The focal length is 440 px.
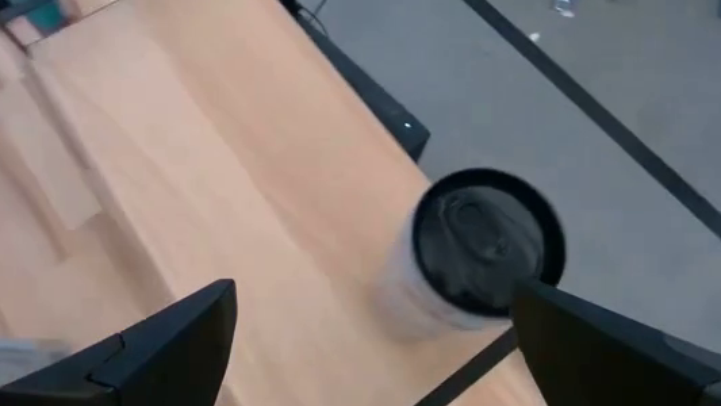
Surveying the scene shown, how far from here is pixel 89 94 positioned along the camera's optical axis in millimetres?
339

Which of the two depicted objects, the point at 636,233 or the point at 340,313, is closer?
the point at 340,313

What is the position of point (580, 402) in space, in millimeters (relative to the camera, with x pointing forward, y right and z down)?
(83, 41, 37)

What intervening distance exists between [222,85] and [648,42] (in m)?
1.794

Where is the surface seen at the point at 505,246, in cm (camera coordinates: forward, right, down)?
(15.6, 5.0, 1.5)

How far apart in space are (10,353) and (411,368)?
12.32 inches

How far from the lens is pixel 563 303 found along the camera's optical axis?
0.090 m

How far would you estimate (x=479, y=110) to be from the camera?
4.903 feet

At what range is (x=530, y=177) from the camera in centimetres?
142.2

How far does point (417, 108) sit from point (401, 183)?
119.6 cm

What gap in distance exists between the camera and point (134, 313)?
1.385ft

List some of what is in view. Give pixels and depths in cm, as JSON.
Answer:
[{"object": "white can", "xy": [470, 265], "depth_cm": 15.3}]

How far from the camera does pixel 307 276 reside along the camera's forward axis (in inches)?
11.88

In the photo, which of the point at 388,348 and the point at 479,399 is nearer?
the point at 388,348

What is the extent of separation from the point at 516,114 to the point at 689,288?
728 millimetres

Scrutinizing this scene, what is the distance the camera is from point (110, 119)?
33.3 cm

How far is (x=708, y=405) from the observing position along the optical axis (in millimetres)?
58

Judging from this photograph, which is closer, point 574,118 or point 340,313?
point 340,313
